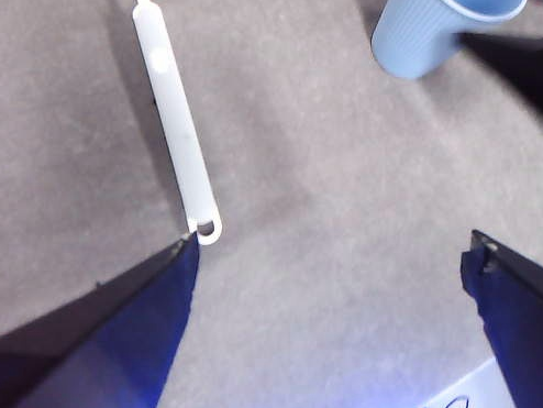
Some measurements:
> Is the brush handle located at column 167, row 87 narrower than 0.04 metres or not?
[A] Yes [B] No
[A]
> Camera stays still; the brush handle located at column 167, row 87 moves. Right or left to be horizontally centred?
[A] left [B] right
[B]
